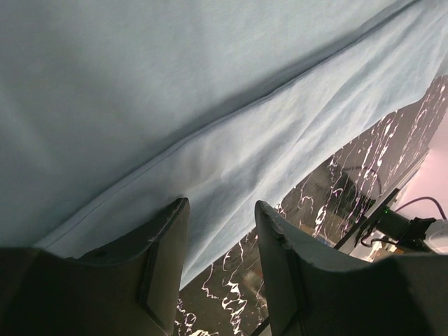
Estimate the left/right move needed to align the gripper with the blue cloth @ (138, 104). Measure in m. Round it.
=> Close to 0.03 metres to the left.
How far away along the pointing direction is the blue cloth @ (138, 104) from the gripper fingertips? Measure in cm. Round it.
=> 1 centimetre or so.
